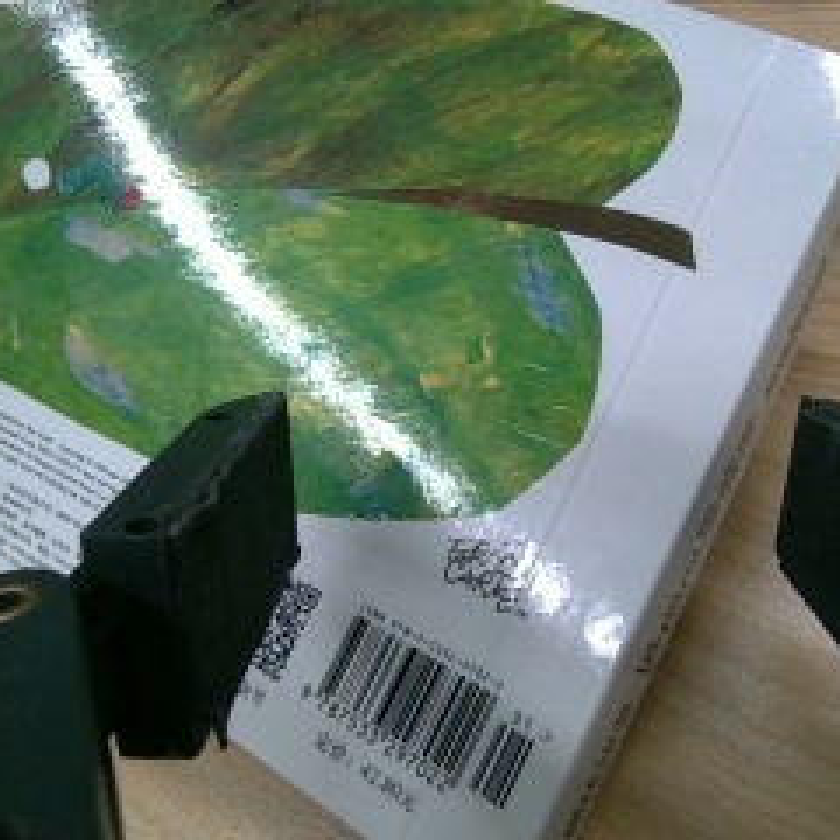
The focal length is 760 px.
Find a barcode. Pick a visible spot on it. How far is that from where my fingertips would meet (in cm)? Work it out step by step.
Where the fingertips would meet: at (535, 464), depth ≈ 11.2 cm
Barcode: at (428, 708), depth ≈ 9.7 cm
Forward = object depth − fingertip depth = 9.7 − 11.2 = -1.5 cm
Right of the fingertips ≈ -1.5 cm
Down from the fingertips ≈ 3.1 cm
Total distance = √(forward² + right² + down²) = √((-1.5)² + (-1.5)² + 3.1²) = 3.8 cm
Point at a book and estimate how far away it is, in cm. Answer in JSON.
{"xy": [456, 218], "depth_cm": 11.6}
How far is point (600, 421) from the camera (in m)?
0.104
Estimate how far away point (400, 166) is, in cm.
12.0
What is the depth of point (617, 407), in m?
0.104
